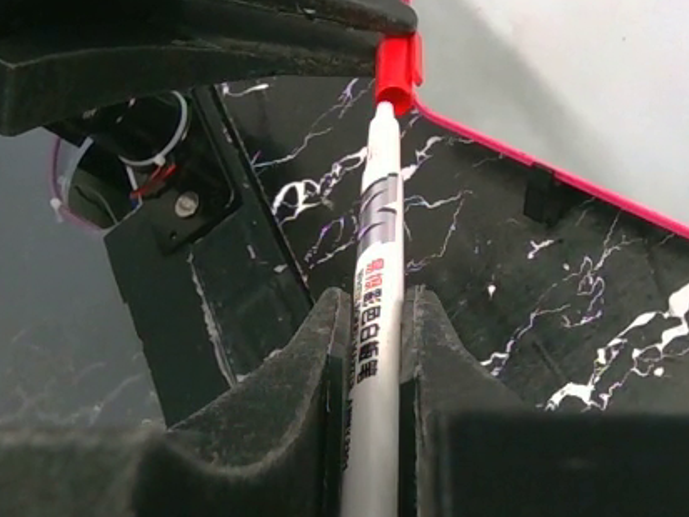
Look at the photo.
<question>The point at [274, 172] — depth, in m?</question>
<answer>About 0.502 m</answer>
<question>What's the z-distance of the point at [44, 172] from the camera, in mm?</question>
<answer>About 629 mm</answer>
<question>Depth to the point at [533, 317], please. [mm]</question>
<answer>About 378 mm</answer>
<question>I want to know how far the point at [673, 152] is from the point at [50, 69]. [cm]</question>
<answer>About 25.3 cm</answer>
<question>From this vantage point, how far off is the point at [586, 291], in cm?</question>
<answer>About 36.8 cm</answer>
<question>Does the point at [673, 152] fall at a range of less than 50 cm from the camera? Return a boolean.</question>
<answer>True</answer>
